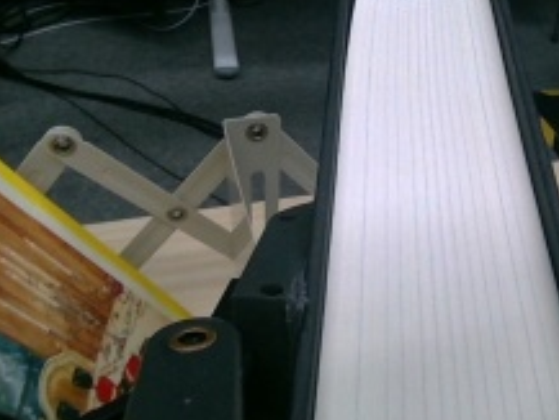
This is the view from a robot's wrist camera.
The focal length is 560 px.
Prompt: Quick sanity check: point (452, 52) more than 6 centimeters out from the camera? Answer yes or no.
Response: Yes

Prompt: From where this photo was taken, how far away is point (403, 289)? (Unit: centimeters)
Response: 8.1 centimeters or so.

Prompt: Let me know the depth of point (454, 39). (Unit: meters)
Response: Roughly 0.135 meters from the viewpoint.

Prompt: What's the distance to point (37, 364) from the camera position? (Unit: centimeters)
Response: 21.4 centimeters, roughly.

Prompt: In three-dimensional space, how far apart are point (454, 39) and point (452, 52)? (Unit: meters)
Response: ~0.007 meters

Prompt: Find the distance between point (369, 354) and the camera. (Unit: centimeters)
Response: Looks like 7.6 centimeters.

